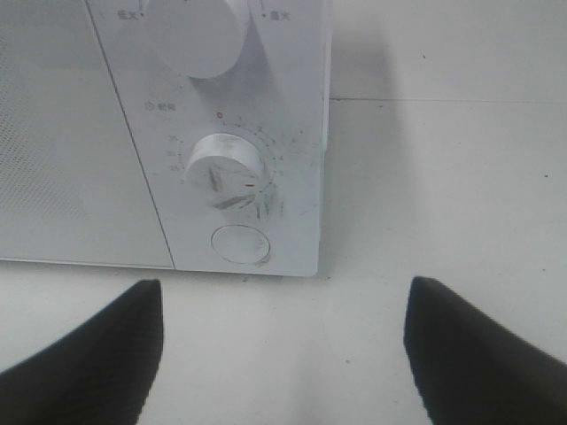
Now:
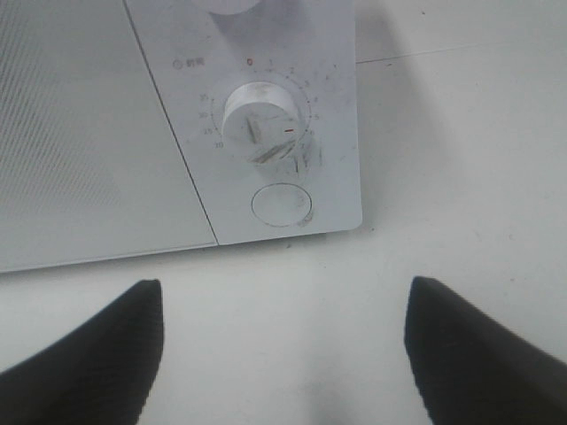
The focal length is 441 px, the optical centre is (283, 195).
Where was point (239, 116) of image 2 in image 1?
[203, 165]
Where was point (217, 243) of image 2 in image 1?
[174, 267]
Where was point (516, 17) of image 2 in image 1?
[513, 77]
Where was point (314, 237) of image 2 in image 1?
[272, 275]
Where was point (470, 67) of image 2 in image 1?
[458, 122]
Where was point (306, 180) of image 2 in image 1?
[266, 226]
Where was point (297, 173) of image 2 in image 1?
[258, 218]
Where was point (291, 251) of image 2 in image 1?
[247, 286]
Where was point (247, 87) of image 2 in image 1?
[215, 137]
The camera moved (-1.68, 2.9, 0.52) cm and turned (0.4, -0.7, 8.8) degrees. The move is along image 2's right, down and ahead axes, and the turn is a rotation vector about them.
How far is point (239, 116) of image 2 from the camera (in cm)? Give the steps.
In image 1: (203, 165)
Lens distortion: small
With the camera's turn undone = (203, 165) rotated by (-0.4, 0.7, -8.8) degrees = (205, 180)
Parallax in y = 180 − 116 = 64 px
Pixels from centre = 180 − 195 = -15 px
Depth = (focal length × move down − pixels from centre × move ahead) ÷ parallax = (441 × 2.9 − (-15) × 0.52) ÷ 64 = (1278.9 − (-7.8)) ÷ 64 = 1286.7 ÷ 64 = 20.1 cm
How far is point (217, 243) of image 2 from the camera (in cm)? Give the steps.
In image 1: (174, 267)
Lens distortion: small
With the camera's turn undone = (174, 267) rotated by (-0.4, 0.7, -8.8) degrees = (192, 285)
Parallax in y = 285 − 243 = 42 px
Pixels from centre = 285 − 195 = 90 px
Depth = (focal length × move down − pixels from centre × move ahead) ÷ parallax = (441 × 2.9 − 90 × 0.52) ÷ 42 = (1278.9 − 46.8) ÷ 42 = 1232.1 ÷ 42 = 29.3 cm
